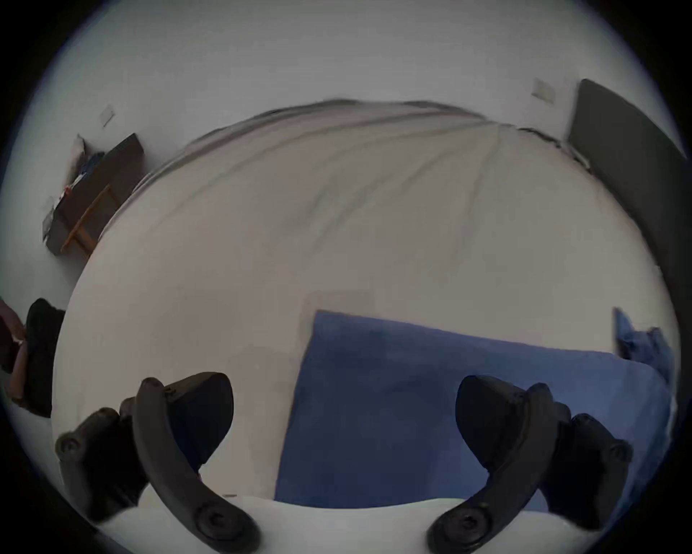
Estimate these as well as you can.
Relative to the camera, the spot at column 191, row 287 sits at a depth of 140 millimetres.
Along the camera's viewing axis, the spot at column 415, row 159 is 231 millimetres out.
Of the spot at column 195, row 127 and the spot at column 239, row 429, the camera is closer to the spot at column 239, row 429.
The spot at column 284, row 341 appears at a camera distance of 113 millimetres.
The distance separating the spot at column 428, row 285 and the spot at column 234, row 340 is roughly 130 millimetres.
The spot at column 234, row 340 lies at roughly 113 millimetres from the camera.
In camera coordinates, the spot at column 428, row 285 has a depth of 127 millimetres.
